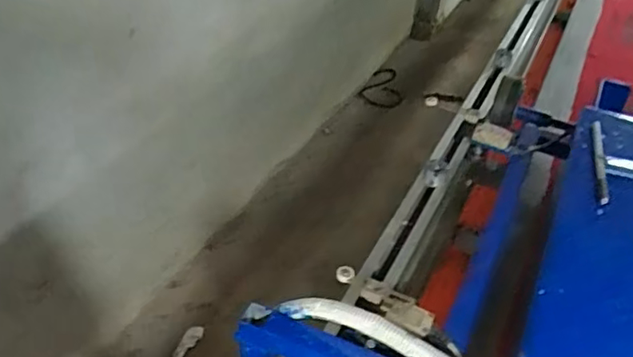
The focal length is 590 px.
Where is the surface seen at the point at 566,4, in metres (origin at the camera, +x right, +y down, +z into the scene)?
(0.686, -0.478, 1.613)

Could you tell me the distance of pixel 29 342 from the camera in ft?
3.944

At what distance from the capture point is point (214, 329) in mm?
1549

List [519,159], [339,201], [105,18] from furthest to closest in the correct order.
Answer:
[339,201] > [105,18] > [519,159]

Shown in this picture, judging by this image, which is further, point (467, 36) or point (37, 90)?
point (467, 36)

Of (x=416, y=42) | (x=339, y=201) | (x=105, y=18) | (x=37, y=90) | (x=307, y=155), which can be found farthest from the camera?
(x=416, y=42)

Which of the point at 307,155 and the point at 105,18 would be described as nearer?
the point at 105,18

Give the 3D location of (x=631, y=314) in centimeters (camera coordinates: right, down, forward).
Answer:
(29.8, 12.9, 55.5)

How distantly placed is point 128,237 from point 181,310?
1.009ft

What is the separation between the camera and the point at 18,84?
1090mm

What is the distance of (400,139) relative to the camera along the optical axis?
2.121 metres

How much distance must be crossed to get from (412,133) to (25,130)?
52.39 inches

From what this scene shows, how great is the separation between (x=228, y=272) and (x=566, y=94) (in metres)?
1.005

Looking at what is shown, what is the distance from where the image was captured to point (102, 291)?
4.513 ft

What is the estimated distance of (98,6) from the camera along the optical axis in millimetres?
1209

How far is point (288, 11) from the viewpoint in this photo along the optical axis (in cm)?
156.2

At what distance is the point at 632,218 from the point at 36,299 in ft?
3.559

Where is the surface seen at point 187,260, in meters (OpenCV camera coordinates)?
(-0.348, 0.221, 1.584)

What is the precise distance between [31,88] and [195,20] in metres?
0.353

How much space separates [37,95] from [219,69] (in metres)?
0.404

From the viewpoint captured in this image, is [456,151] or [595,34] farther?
[595,34]

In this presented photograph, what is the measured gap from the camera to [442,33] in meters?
2.471

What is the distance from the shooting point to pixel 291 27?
159.9 cm
